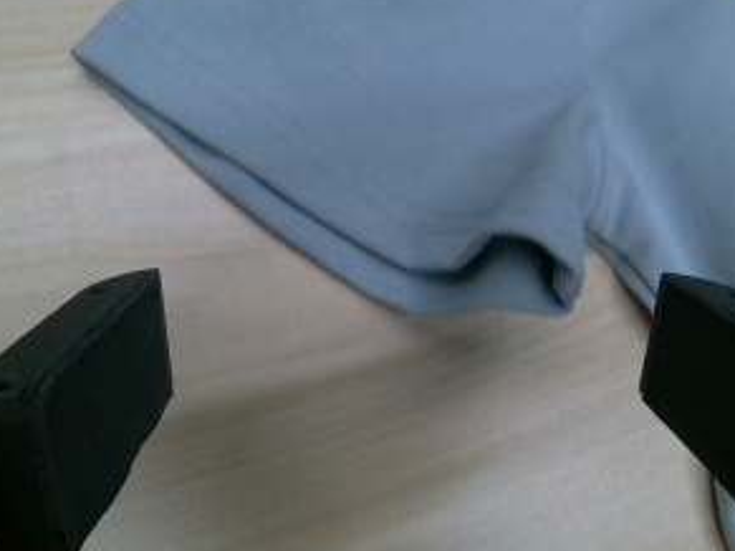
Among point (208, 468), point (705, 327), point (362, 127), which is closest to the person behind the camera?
point (705, 327)

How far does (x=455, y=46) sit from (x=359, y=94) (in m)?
0.033

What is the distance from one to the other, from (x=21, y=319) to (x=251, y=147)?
6.6 cm

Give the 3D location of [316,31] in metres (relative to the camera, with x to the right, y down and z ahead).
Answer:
(-0.014, -0.067, 0.150)

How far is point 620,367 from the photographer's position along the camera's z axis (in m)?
0.140

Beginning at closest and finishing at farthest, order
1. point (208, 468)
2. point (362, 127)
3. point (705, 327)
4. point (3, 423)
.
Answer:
1. point (3, 423)
2. point (705, 327)
3. point (208, 468)
4. point (362, 127)

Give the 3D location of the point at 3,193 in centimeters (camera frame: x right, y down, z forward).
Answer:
(-8.6, -1.9, 12.6)

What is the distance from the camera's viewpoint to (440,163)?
14.6 cm

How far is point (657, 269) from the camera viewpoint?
149 millimetres

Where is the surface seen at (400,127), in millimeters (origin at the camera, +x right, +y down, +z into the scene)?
(9, -40, 147)

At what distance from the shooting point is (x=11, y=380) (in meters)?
0.060

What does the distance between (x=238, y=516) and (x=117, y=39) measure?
12.1 centimetres

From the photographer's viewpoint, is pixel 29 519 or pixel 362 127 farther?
pixel 362 127

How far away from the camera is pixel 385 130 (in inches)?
5.74

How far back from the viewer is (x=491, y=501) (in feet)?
0.418

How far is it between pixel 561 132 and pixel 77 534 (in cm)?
14.4

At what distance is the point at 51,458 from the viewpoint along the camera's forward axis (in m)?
0.061

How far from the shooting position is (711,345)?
8.0 centimetres

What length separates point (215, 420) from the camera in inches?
4.80

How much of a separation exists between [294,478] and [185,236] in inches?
2.43

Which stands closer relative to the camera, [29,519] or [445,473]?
[29,519]
